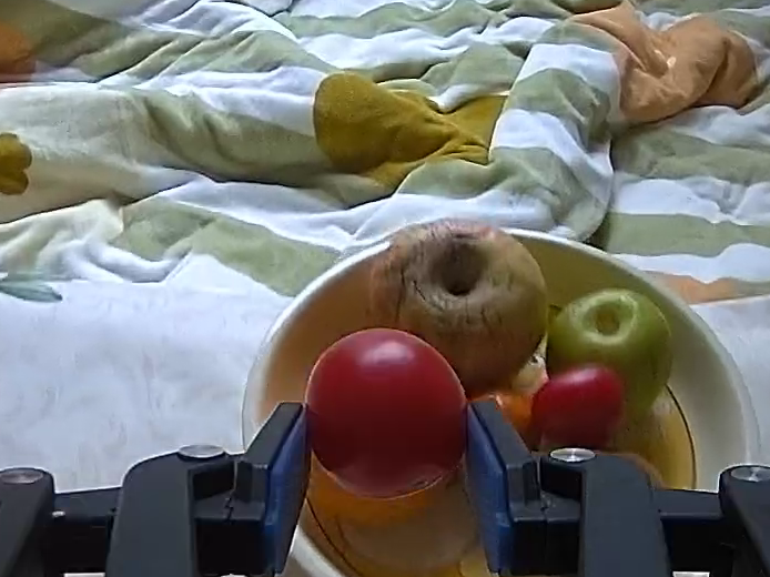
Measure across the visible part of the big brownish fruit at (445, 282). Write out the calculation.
Actual size: about 7.0 cm
Endpoints: (389, 242), (536, 348)
Size in pixels = sqrt((536 - 389)^2 + (348 - 242)^2) = 181 px
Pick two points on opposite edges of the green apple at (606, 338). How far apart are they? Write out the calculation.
Actual size: about 5.1 cm
Endpoints: (558, 311), (668, 375)
Size in pixels = sqrt((668 - 558)^2 + (375 - 311)^2) = 127 px
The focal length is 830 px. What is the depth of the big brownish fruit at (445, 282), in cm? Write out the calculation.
Distance from the camera = focal length * actual size / size in pixels = 830 * 7.0 / 181 = 32.1 cm
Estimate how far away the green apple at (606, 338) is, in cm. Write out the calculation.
Distance from the camera = focal length * actual size / size in pixels = 830 * 5.1 / 127 = 33.3 cm
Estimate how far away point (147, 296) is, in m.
0.396
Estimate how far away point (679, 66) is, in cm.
87.2
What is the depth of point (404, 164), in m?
0.726
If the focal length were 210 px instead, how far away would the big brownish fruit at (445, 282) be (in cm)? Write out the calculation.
Distance from the camera = focal length * actual size / size in pixels = 210 * 7.0 / 181 = 8.1 cm
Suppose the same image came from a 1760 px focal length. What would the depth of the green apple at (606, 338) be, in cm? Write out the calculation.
Distance from the camera = focal length * actual size / size in pixels = 1760 * 5.1 / 127 = 70.7 cm
